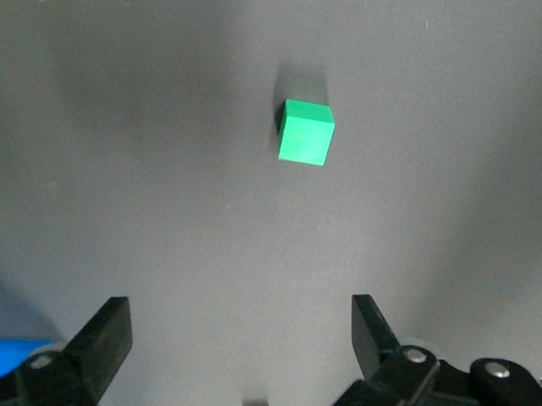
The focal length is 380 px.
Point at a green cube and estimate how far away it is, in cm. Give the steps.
Pixel: (307, 124)
Edges: (301, 161), (311, 102)
Apparent span = √((311 − 301)² + (161 − 102)²) = 60 px
Real span ≈ 4.6 cm
Depth = focal length × real span ÷ apparent span = 380 × 4.6 ÷ 60 = 29.1 cm
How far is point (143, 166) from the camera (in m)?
0.326
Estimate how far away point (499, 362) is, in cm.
9.7
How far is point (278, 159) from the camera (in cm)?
32.0
